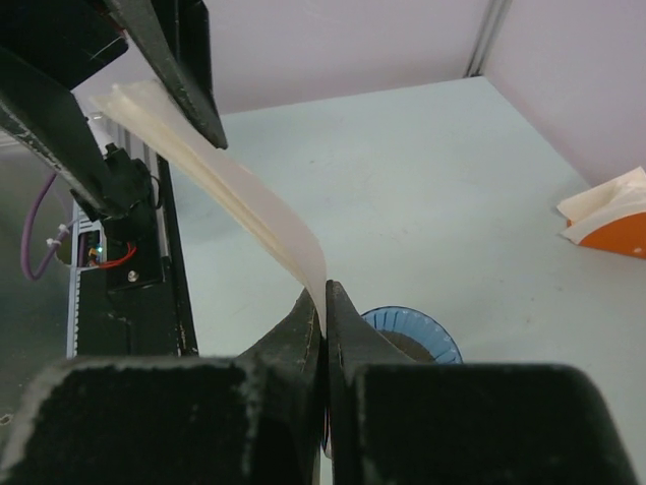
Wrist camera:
**How much distance separates the camera from pixel [326, 122]? Use m.**
0.773

**Find the distance between pixel [258, 275] and the camera. Use m.**
0.560

**Could you figure out which of pixel [370, 66] and pixel [458, 226] is farther away?**
pixel [370, 66]

**Is pixel [359, 241] or is pixel [415, 170] the farther one from the camera?**
pixel [415, 170]

